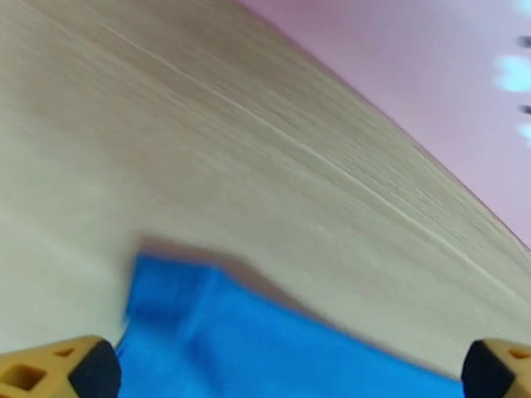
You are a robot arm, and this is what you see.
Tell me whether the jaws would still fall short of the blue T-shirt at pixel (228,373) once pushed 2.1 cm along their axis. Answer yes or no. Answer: yes
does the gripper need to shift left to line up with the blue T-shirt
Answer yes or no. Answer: yes
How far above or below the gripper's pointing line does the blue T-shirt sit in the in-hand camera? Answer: 8.3 cm down.
